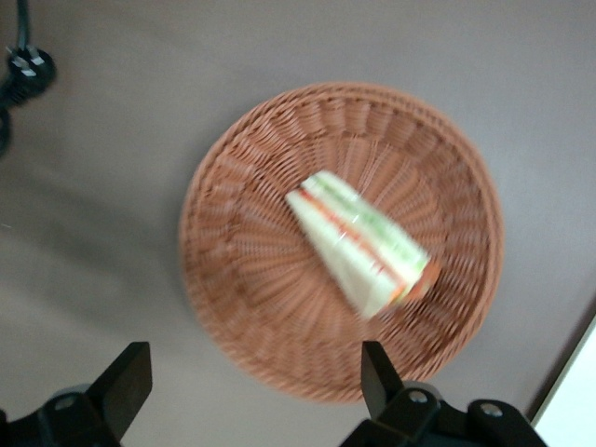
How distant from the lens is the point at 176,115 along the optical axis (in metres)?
0.36

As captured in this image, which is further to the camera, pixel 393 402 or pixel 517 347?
pixel 517 347

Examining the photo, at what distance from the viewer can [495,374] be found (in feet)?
1.30

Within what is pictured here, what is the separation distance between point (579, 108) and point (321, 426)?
43.0 centimetres

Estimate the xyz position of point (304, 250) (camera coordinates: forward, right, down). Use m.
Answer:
(0.369, 0.005, 0.022)

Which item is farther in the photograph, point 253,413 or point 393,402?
point 253,413

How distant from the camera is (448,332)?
0.34 meters

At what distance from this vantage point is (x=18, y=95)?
0.35 meters

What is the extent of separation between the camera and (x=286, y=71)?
1.170ft

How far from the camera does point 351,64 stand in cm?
35.5

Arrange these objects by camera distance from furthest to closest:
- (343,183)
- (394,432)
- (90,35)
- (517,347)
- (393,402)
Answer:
(517,347) > (90,35) > (343,183) > (393,402) > (394,432)

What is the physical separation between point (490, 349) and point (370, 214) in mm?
230

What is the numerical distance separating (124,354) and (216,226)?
8.82 inches

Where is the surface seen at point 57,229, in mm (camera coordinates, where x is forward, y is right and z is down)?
(382, -259, 1)

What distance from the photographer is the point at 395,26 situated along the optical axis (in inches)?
13.75

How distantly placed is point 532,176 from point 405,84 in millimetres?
161

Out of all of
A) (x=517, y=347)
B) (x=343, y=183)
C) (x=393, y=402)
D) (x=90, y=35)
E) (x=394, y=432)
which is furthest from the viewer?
(x=517, y=347)

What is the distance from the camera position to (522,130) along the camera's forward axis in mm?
361

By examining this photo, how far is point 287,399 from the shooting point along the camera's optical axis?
1.330 ft

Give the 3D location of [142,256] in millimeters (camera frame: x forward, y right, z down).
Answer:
(385, -168, 30)

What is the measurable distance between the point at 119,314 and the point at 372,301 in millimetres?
283

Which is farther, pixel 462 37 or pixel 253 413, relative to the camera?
pixel 253 413

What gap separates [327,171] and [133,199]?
0.20 metres
